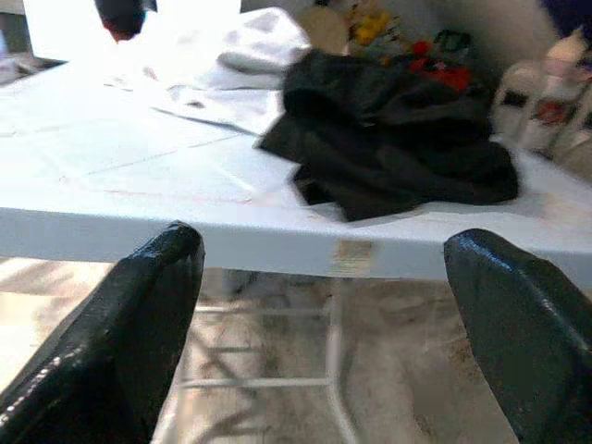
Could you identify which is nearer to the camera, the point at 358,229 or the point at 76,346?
the point at 76,346

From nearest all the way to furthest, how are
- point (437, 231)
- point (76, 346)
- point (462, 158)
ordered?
point (76, 346) < point (437, 231) < point (462, 158)

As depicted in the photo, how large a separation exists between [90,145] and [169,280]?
324 millimetres

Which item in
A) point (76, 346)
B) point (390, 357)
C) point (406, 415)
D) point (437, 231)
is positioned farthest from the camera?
point (390, 357)

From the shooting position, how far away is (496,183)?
37.6cm

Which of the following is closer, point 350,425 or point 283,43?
point 283,43

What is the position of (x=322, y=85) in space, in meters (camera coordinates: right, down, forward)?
(0.027, -0.128, 0.361)

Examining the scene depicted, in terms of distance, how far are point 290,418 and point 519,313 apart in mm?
1001

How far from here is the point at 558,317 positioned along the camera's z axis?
0.204ft

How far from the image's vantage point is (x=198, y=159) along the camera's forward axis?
1.124 feet

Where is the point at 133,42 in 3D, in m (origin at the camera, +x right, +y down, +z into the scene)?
(-0.244, -0.268, 0.569)

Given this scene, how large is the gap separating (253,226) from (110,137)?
0.655ft

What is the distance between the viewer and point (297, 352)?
111.7cm

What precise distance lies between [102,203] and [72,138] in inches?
5.57

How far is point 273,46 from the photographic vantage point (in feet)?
1.516

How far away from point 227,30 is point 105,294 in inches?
17.43

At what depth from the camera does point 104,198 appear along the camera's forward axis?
26.7 centimetres

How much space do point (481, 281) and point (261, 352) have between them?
1.094m

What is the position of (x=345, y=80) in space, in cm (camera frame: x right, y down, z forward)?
(5.2, -14.0, 37.9)

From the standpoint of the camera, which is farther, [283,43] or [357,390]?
[357,390]

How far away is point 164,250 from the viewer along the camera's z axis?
0.081 meters

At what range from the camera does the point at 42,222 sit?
251 mm

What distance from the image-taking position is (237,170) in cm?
33.2
